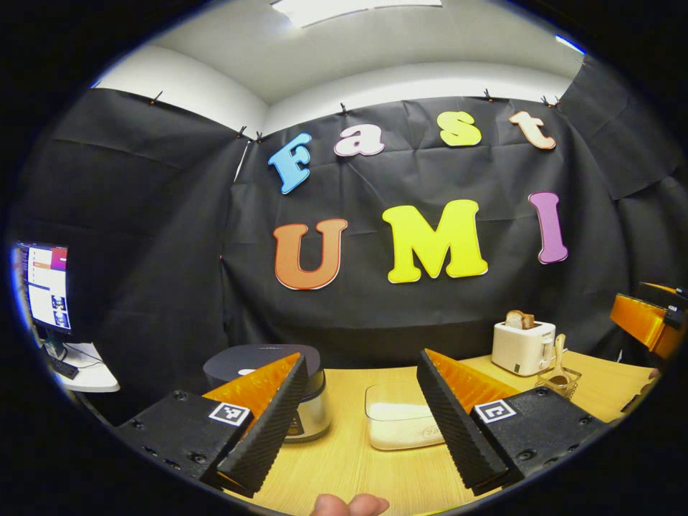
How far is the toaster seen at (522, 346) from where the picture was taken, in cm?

40 centimeters.

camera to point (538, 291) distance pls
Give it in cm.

54 centimeters.

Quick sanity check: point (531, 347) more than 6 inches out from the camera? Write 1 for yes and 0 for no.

1

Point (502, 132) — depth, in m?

0.63 meters.

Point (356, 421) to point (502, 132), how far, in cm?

121 centimeters.

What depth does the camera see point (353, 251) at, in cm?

81 centimeters.

